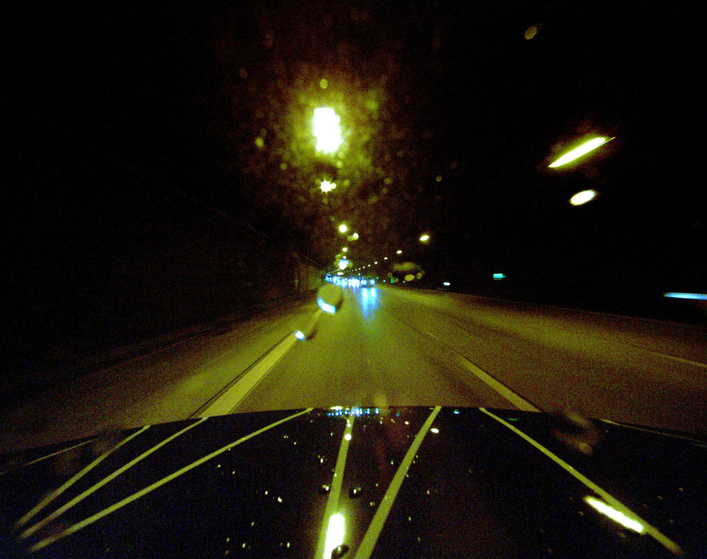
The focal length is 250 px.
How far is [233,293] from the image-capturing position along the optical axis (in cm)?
1095

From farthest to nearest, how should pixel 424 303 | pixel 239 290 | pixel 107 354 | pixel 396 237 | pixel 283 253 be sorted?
pixel 396 237 > pixel 283 253 > pixel 424 303 > pixel 239 290 > pixel 107 354

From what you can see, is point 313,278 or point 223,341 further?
point 313,278

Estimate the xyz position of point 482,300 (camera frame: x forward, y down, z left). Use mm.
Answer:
(16463, 1179, -8465)

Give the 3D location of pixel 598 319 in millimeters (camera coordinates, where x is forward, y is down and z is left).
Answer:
(8750, 1309, -8568)

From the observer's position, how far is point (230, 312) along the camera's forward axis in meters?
10.8

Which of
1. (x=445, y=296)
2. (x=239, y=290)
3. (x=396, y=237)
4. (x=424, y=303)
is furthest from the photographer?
(x=396, y=237)

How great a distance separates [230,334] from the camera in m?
8.16

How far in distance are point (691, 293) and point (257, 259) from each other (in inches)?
679

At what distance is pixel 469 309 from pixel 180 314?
11815 millimetres

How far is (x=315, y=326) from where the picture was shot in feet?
29.6

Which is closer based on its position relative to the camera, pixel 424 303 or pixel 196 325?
pixel 196 325

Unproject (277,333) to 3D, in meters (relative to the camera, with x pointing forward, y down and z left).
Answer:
(8.12, 1.66, 2.53)

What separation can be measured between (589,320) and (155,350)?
1303 centimetres

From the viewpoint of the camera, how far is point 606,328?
7359mm

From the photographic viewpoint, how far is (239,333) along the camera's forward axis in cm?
831

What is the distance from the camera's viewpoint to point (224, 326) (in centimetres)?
887

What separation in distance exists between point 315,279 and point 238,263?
27.4 metres

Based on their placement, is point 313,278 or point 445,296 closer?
point 445,296

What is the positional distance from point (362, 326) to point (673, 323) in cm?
944

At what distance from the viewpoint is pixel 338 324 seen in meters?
9.29

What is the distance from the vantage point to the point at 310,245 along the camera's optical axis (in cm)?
2832

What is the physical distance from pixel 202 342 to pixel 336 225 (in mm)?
11454
